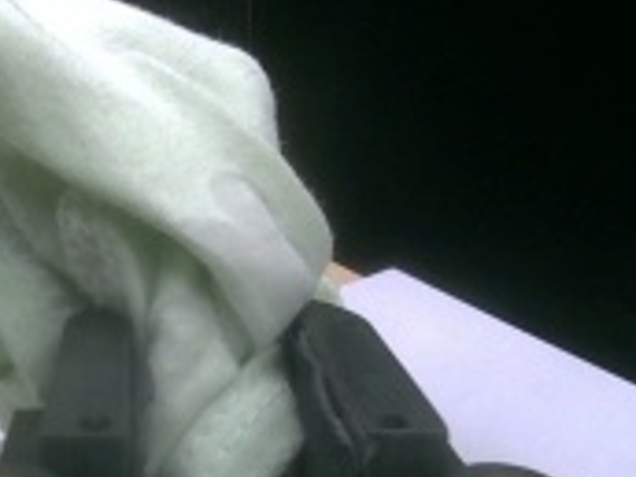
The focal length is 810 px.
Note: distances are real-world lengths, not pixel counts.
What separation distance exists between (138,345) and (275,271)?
1.9 centimetres

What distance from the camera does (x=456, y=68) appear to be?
1339mm

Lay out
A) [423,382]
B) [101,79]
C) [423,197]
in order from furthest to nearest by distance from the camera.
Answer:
[423,197] → [423,382] → [101,79]

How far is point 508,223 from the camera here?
4.255 ft

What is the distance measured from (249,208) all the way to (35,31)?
1.26 inches

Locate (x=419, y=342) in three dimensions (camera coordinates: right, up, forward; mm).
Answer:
(73, -78, 624)

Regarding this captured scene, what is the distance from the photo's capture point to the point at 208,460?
0.087 meters

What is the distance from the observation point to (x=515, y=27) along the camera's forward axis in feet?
4.193

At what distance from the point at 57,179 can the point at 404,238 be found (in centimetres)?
133.1

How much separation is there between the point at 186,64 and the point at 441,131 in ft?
4.177

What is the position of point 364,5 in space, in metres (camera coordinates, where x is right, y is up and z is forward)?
(0.068, 0.390, 1.447)

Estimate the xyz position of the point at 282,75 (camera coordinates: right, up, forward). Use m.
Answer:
(-0.072, 0.303, 1.563)

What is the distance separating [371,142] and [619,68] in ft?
1.305

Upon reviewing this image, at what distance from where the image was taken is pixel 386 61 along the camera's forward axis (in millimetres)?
1421

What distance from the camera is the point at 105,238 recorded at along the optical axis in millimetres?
94

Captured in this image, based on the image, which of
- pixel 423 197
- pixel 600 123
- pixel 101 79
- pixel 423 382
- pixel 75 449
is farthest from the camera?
pixel 423 197

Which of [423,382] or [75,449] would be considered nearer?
[75,449]

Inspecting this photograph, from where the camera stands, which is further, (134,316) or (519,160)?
(519,160)

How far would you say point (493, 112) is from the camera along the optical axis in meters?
1.303

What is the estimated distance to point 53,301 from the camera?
9.9 cm

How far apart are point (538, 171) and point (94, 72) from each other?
3.999 feet

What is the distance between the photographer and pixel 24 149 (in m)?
0.090

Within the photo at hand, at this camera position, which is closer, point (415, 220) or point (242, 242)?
point (242, 242)
